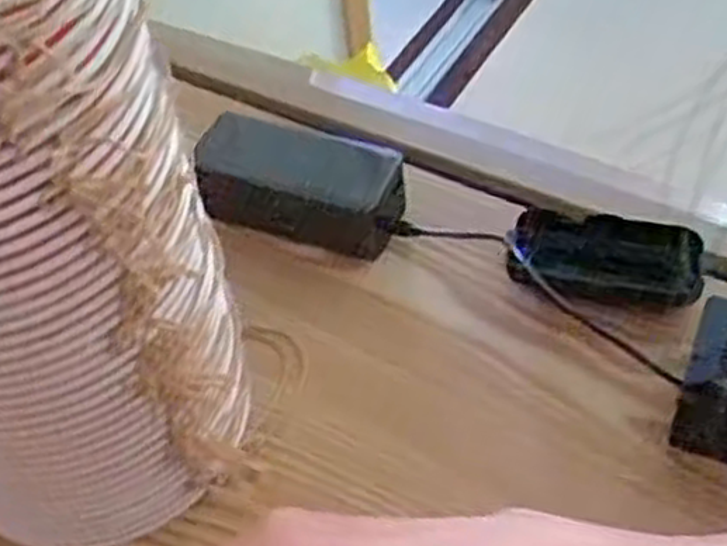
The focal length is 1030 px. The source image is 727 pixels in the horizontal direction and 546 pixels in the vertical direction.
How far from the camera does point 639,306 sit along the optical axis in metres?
0.590

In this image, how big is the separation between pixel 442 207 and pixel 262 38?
1.092m

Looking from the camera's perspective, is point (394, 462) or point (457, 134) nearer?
point (394, 462)

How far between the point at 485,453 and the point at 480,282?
4.23 inches

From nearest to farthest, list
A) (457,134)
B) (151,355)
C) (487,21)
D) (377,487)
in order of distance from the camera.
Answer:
(151,355), (377,487), (457,134), (487,21)

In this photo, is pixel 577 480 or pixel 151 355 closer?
pixel 151 355

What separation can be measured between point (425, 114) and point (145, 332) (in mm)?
351

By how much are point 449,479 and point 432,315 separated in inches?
4.08

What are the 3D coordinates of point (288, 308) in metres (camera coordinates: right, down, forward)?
(-0.044, 0.021, 0.613)

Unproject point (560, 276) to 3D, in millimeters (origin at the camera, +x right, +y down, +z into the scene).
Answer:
(113, 2, 597)

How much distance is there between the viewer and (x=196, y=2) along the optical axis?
5.674 feet

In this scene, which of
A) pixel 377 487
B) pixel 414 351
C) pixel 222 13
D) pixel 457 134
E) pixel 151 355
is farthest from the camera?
pixel 222 13

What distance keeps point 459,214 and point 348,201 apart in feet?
0.244

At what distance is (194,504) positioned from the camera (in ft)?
1.733

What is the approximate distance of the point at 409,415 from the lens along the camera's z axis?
1.854 feet

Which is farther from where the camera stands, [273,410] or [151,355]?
[273,410]

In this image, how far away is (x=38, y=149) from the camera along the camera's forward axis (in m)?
0.344

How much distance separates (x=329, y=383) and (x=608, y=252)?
178 millimetres

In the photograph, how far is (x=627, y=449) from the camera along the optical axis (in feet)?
1.791

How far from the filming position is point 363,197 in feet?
2.036

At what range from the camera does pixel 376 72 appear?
1.086 metres

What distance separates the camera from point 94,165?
36.0 centimetres

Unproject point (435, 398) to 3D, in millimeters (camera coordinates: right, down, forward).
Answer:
(39, 69, 570)
